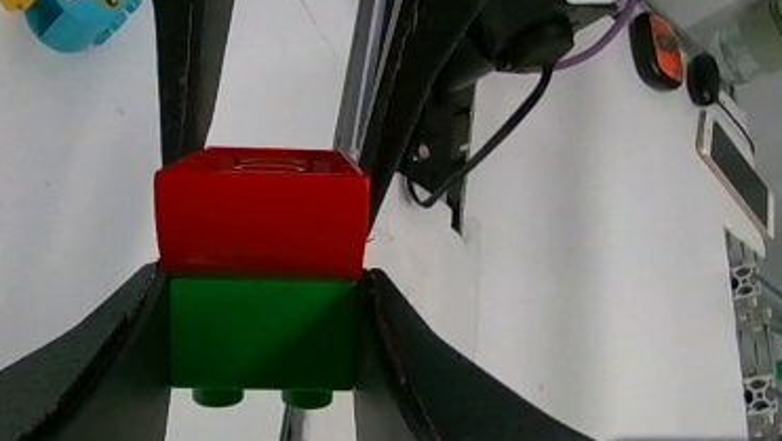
The lateral offset of the green brick near 245,332 from the gripper fingertips is 0.2 cm left.
